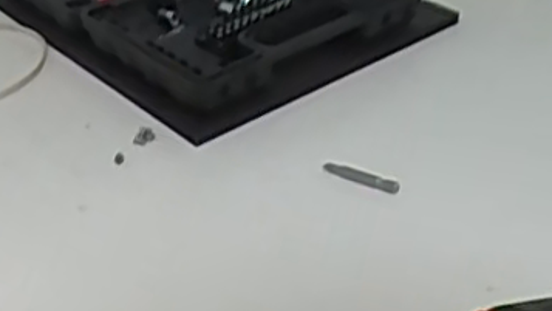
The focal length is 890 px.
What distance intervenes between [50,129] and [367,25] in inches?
9.36

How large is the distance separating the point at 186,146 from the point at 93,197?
0.073 meters

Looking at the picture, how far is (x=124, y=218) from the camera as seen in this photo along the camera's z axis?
0.523m

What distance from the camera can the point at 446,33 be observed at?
27.08 inches

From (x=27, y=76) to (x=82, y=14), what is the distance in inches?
2.62

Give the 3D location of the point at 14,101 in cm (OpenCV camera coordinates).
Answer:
(-19.3, -4.0, 64.6)

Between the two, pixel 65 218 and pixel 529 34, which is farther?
pixel 529 34

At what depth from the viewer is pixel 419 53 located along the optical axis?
678 millimetres

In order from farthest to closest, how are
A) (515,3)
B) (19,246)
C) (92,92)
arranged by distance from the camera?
(515,3)
(92,92)
(19,246)

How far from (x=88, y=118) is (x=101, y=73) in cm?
5.2

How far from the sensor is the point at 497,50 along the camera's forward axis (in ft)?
2.359

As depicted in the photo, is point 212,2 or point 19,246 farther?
point 212,2

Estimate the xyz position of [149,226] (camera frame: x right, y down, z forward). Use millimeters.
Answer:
(-74, 41, 518)

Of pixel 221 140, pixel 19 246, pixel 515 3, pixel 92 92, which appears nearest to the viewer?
pixel 19 246

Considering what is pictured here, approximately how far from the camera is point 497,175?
2.610 ft

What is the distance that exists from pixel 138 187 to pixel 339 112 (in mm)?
170

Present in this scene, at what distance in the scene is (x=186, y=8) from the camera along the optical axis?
708mm

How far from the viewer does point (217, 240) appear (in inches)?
20.95

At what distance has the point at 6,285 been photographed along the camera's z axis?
0.479 m

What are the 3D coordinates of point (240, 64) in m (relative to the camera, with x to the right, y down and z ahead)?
(-0.024, -0.060, 0.591)

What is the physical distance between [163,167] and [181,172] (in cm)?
1.4

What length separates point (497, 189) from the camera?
31.72 inches

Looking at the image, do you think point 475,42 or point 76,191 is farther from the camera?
point 475,42
